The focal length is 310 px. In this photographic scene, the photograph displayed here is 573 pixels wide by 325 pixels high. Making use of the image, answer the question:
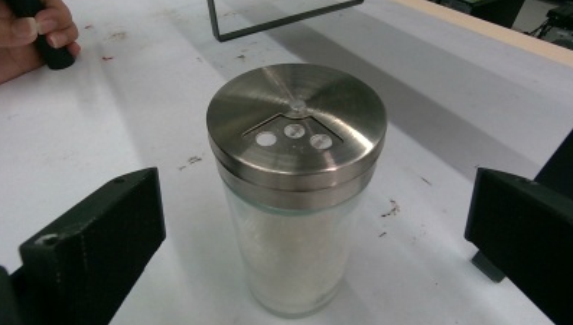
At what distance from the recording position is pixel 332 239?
0.317 ft

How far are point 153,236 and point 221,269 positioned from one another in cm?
8.1

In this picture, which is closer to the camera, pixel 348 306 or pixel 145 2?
pixel 348 306

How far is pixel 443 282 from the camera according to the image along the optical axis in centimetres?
15.3

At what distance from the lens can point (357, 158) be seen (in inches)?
2.88

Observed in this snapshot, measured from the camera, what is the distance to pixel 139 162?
0.699ft

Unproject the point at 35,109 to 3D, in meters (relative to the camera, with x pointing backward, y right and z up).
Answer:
(-0.258, -0.209, 0.044)

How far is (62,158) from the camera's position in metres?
0.217

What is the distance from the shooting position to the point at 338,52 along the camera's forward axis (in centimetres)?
31.9

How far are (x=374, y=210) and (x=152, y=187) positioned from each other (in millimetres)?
133

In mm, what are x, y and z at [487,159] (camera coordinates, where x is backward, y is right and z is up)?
(-212, 136, 2)

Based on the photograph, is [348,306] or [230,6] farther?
[230,6]

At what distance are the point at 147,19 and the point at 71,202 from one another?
11.25 inches

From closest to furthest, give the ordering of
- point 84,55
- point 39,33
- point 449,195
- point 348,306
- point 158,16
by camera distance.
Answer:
point 348,306, point 449,195, point 39,33, point 84,55, point 158,16

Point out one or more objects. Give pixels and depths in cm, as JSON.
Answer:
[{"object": "shaker", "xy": [295, 188], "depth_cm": 7.3}]

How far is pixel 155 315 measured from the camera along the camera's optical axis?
145 mm

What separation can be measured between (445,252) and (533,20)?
2686 mm

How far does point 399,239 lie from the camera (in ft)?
0.558
